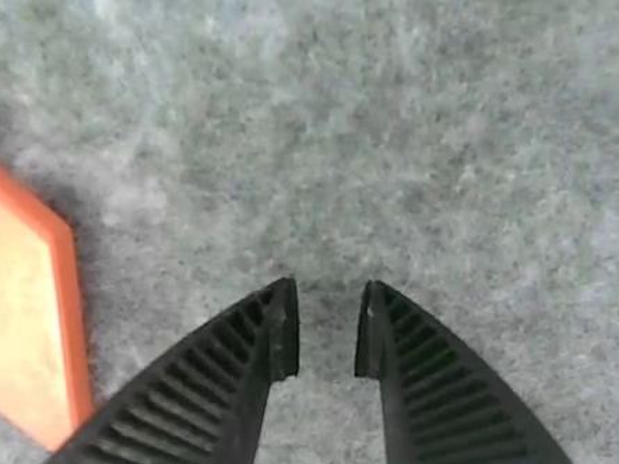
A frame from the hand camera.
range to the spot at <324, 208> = 12 centimeters.
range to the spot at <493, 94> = 11 centimeters.
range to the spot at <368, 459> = 13 centimeters.
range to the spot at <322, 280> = 12 centimeters.
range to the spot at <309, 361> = 13 centimeters.
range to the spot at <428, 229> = 12 centimeters.
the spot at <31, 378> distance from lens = 12 centimeters.
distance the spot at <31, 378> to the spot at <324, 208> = 6 centimeters.
